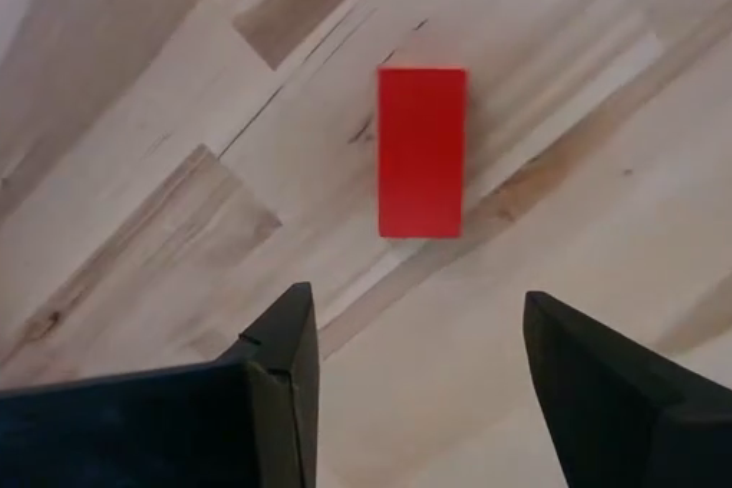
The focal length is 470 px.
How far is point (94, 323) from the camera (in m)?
0.207
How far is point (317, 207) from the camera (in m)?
0.191
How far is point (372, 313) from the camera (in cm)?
20.7
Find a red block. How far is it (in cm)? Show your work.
Position in the image: (422, 92)
Edges: (422, 69), (422, 236)
Apparent size = 236 - 69 = 167 px
True size: about 6.1 cm
Distance from the camera = focal length * true size / apparent size = 470 * 6.1 / 167 = 17.2 cm
